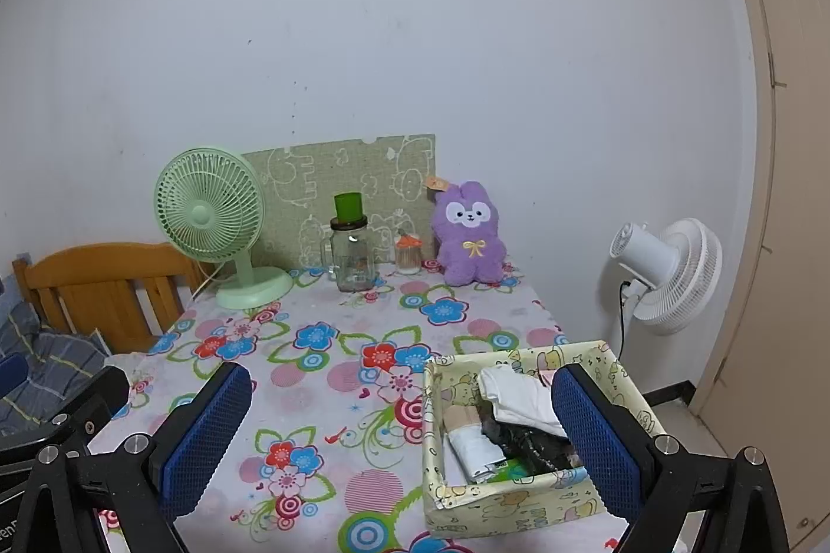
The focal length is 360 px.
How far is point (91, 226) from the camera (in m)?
0.77
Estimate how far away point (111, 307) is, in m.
0.84
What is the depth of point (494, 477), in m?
0.28
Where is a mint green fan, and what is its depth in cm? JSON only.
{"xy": [208, 195], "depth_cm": 54.2}
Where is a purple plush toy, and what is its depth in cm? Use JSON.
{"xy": [463, 217], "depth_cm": 70.9}
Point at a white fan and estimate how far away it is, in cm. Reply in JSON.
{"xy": [676, 267], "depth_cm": 63.9}
